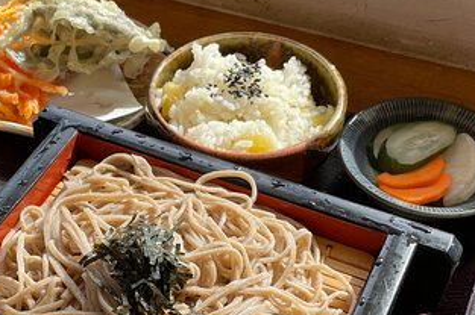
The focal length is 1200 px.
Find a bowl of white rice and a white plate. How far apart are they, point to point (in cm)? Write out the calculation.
Bowl of white rice: at (251, 100), depth ≈ 65.0 cm
White plate: at (81, 88), depth ≈ 70.7 cm
Gap in the image plane ≈ 9.4 cm
Depth gap = 70.7 - 65.0 = 5.7 cm
Straight-line distance = √(gap in the image plane² + depth gap²) = √(9.4² + 5.7²) = 11.0 cm
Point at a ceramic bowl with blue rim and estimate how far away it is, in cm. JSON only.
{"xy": [419, 114], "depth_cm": 64.2}
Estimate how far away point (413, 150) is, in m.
0.629
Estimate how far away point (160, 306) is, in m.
0.524
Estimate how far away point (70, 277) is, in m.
0.557
